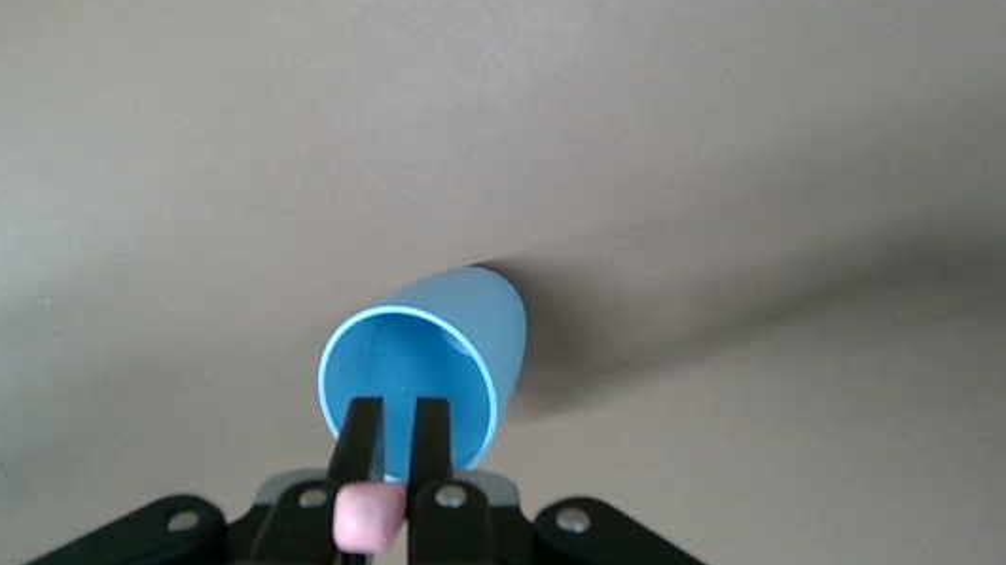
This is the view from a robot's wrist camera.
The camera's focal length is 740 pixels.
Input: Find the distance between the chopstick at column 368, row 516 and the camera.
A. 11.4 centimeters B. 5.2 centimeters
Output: A
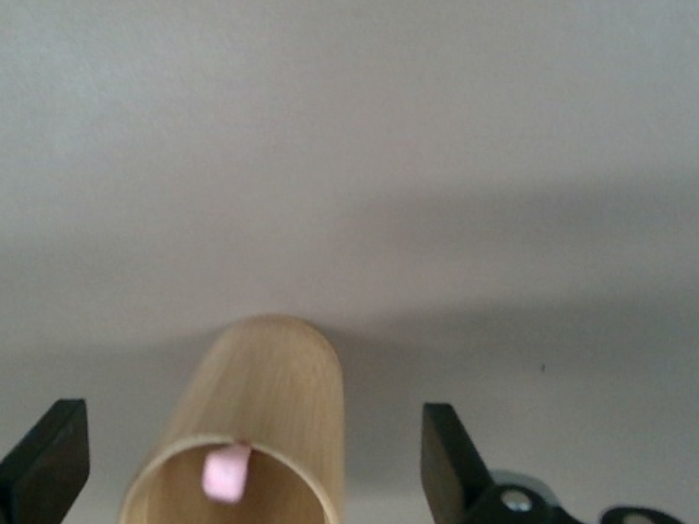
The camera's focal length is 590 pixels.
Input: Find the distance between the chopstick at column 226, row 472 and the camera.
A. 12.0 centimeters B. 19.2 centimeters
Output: B
